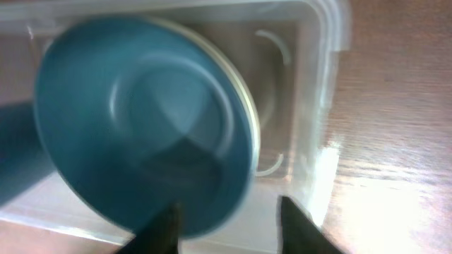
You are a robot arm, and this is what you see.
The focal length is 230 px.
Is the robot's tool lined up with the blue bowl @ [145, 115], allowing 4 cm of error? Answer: No
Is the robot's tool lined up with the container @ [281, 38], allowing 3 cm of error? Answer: No
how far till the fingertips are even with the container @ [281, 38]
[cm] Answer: 13.8 cm
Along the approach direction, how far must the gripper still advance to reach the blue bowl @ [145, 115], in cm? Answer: 13.4 cm
